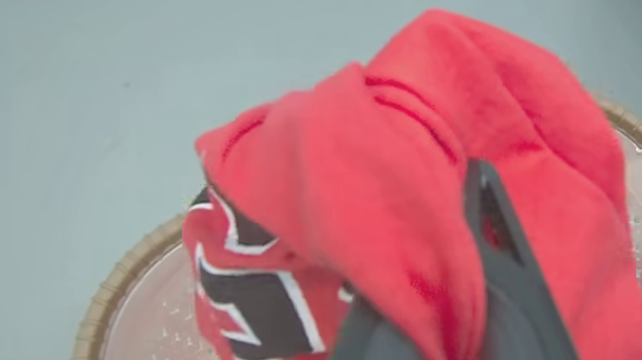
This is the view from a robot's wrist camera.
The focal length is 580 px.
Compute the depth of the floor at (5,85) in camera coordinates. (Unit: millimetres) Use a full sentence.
The floor at (5,85) is at a depth of 527 millimetres.
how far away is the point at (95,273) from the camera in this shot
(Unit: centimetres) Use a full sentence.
The point at (95,273) has a depth from the camera of 45.6 centimetres.
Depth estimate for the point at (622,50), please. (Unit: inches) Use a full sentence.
From where the picture was taken, the point at (622,50) is about 17.9 inches away.
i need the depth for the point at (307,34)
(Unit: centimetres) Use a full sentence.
Seen from the camera, the point at (307,34) lies at a depth of 50.7 centimetres.
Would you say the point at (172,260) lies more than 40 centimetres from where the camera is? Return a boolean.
False
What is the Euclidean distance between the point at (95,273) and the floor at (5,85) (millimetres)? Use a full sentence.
The distance separating the point at (95,273) and the floor at (5,85) is roughly 185 millimetres.
